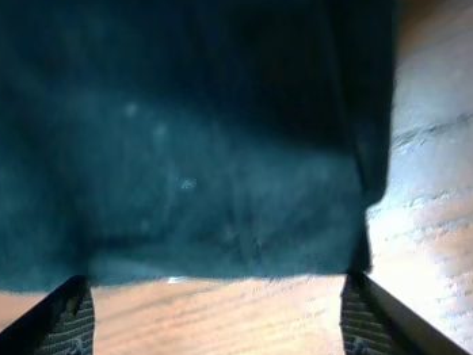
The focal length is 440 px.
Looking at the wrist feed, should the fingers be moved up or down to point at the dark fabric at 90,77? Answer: up
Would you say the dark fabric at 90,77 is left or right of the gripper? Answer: left
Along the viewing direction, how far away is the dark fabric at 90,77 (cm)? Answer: 8.0 cm
